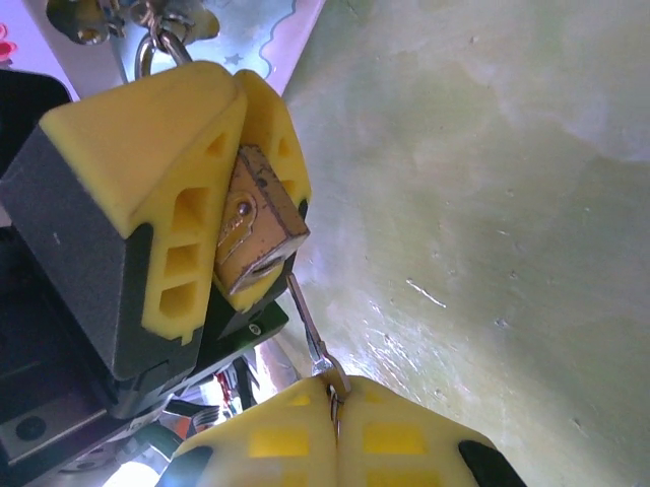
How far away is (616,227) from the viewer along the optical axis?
69 millimetres

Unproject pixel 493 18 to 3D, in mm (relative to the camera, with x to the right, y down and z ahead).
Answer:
(34, -47, 81)

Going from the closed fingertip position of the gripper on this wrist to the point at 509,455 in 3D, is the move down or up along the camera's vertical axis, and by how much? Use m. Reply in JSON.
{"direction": "down", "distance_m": 0.018}

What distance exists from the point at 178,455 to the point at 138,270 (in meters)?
0.036

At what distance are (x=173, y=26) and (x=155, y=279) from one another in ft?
0.221

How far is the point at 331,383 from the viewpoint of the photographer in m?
0.086

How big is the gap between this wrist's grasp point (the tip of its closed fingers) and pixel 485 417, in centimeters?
4.5

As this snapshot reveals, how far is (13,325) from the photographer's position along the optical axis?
10.2 centimetres

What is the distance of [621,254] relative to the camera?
69mm

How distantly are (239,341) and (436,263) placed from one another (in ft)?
0.229

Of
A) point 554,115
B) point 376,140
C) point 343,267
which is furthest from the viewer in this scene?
point 343,267

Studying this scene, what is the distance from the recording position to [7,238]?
0.112 m

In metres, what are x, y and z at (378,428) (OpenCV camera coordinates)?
(0.009, 0.033, 0.071)

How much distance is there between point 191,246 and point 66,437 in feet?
0.200

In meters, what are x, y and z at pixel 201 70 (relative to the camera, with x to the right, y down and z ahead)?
(-0.027, -0.037, 0.083)

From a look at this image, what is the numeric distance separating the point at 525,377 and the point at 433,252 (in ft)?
0.129

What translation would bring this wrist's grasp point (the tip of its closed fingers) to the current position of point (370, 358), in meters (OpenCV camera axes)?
(0.015, 0.009, 0.065)

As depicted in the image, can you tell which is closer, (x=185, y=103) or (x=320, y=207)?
(x=185, y=103)

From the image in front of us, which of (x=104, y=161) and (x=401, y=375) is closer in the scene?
(x=104, y=161)

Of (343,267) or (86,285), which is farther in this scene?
(343,267)

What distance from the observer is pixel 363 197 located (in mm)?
138

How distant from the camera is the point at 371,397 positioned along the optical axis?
0.263 feet

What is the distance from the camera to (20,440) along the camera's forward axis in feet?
0.303

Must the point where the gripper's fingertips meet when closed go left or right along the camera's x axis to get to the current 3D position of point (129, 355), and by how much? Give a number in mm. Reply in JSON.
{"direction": "left", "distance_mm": 46}

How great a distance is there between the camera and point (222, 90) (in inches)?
3.22

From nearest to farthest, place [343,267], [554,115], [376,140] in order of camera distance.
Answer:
[554,115], [376,140], [343,267]

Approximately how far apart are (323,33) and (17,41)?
0.643m
